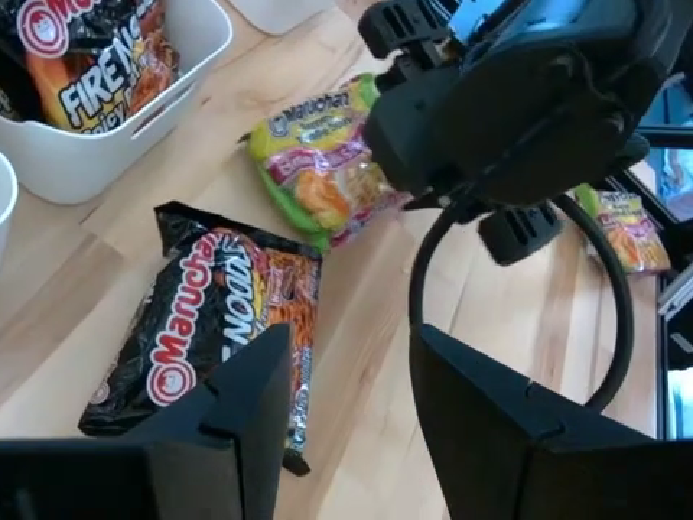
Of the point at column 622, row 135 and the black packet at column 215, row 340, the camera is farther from the black packet at column 215, row 340.
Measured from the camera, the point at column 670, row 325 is 76.5 cm away.
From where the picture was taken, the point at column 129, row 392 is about 20.5 cm away.
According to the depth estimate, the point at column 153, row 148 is 30.7 cm from the camera.
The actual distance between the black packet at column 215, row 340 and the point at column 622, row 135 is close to 19.6 cm.
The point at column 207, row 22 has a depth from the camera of 28.0 cm.
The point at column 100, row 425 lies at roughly 19.9 cm from the camera.
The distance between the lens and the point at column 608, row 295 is 57.3 cm.
